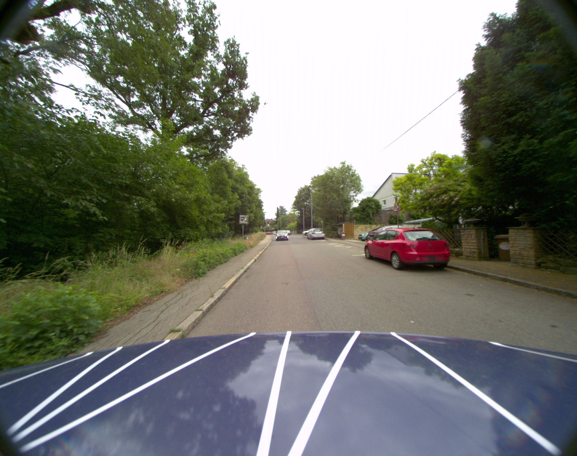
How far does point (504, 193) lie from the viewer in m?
5.57

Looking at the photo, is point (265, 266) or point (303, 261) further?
point (303, 261)

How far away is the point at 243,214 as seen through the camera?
25.3 m

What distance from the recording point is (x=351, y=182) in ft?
99.0

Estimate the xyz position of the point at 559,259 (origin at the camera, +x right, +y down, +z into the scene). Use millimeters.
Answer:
(7049, 761, 5285)

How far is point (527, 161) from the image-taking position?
469cm

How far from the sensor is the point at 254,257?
11.3 metres

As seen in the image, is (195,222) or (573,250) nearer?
(573,250)

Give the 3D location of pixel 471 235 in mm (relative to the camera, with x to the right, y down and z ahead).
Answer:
(6740, 200, 7503)

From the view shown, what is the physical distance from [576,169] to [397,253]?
4077 millimetres

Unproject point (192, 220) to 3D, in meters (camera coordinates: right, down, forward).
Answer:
(-5.92, -0.61, 12.36)

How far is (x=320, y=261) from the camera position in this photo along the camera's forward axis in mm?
9801

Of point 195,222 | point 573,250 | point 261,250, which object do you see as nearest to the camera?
point 573,250

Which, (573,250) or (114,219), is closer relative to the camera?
(573,250)

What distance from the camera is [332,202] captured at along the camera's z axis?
1123 inches

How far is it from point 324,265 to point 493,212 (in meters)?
8.14

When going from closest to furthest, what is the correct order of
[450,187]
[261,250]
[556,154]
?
[556,154], [450,187], [261,250]

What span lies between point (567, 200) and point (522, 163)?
184 cm

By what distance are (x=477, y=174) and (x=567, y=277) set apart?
3.25m

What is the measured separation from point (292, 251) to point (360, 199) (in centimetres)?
1724

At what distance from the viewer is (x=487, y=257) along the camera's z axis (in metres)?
7.33

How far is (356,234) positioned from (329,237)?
607 cm

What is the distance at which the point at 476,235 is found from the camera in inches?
289
